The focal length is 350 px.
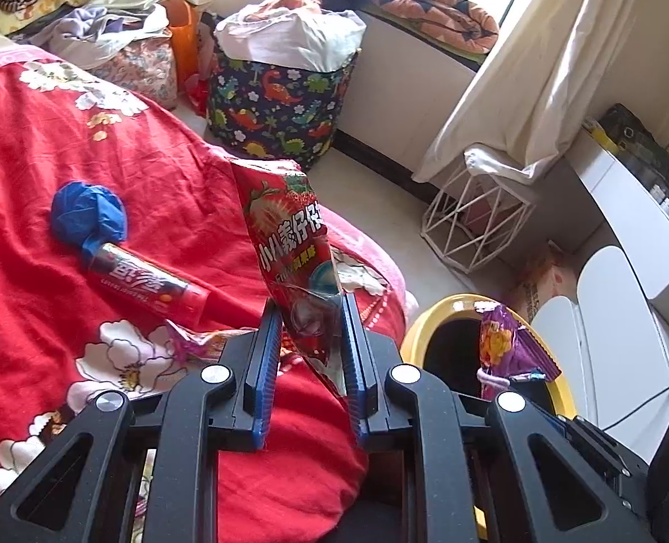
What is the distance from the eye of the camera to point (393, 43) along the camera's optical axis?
1.162 m

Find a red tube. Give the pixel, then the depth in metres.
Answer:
(150, 287), 0.223 metres

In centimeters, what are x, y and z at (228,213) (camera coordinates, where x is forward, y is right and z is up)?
(31.3, -9.9, 5.4)

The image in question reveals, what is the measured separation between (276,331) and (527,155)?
1.257 meters

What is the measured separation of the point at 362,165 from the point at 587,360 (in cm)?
126.1

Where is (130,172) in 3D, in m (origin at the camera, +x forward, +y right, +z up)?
(0.293, -0.203, 0.095)

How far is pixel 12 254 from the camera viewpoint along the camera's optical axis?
182mm

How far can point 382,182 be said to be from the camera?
5.017 ft

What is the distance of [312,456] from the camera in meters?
0.231

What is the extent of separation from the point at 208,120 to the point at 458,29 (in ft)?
3.552

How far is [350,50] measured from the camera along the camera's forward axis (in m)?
1.009

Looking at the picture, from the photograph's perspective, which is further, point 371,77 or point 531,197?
point 371,77

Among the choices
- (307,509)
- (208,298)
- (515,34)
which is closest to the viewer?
(307,509)

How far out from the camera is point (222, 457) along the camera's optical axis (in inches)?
7.62

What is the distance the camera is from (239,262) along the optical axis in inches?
12.08

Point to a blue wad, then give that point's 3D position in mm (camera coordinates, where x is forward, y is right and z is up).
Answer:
(88,214), at (222, -194, 40)

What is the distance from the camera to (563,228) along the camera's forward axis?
4.268 ft

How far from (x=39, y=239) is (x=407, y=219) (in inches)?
52.99

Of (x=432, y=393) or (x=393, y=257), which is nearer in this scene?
(x=432, y=393)
